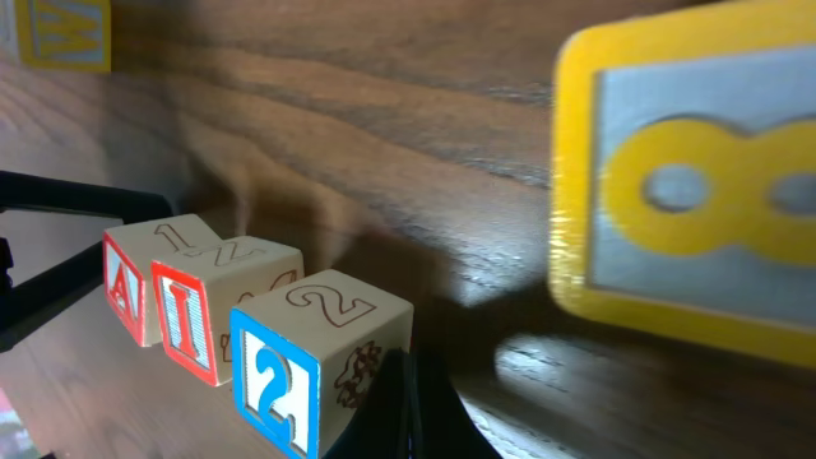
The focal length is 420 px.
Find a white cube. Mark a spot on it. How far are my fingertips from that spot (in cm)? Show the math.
Where the fingertips would meet: pixel (403, 379), depth ≈ 9.5 cm
White cube: pixel (319, 330), depth ≈ 8.1 cm
Forward = object depth - fingertip depth = 8.1 - 9.5 = -1.4 cm
Right of the fingertips ≈ -1.6 cm
Down from the fingertips ≈ -1.5 cm
Distance = sqrt(forward^2 + right^2 + down^2) = sqrt((-1.4)^2 + (-1.6)^2 + (-1.5)^2) = 2.6 cm
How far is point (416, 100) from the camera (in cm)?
8.6
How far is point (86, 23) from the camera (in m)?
0.160
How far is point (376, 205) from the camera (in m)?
0.098
